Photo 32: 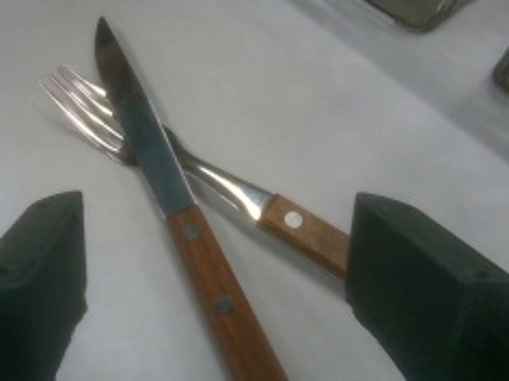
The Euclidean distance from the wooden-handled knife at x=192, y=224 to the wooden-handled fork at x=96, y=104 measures 3.1 inches.
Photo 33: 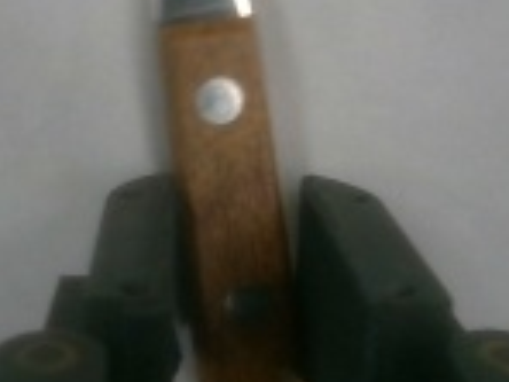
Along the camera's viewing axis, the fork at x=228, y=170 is 3.4 inches out.
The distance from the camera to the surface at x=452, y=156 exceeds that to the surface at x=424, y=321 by 1.8 inches.
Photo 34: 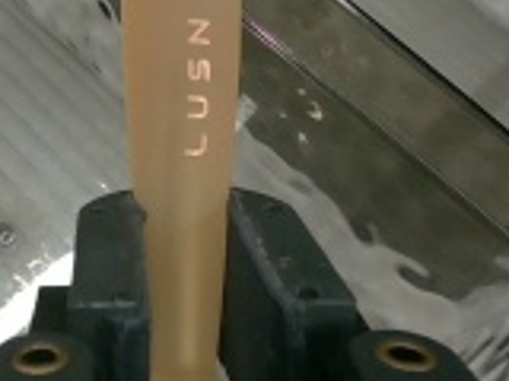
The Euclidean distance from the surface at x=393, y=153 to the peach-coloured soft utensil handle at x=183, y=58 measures 5.0 inches.
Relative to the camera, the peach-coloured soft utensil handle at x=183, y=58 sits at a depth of 3.3 inches.
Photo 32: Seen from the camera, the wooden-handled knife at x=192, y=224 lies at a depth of 6.3 inches.
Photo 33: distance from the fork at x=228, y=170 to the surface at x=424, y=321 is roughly 1.2 inches
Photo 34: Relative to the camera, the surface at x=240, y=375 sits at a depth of 3.5 inches.
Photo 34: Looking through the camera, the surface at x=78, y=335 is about 2.8 inches away.
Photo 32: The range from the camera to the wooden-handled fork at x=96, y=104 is 7.8 inches.
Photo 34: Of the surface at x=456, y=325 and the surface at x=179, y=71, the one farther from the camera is the surface at x=456, y=325.
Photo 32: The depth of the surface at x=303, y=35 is 8.6 inches.
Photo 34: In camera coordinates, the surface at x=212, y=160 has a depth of 3.5 inches.
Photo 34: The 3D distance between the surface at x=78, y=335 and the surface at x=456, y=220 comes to 5.8 inches.
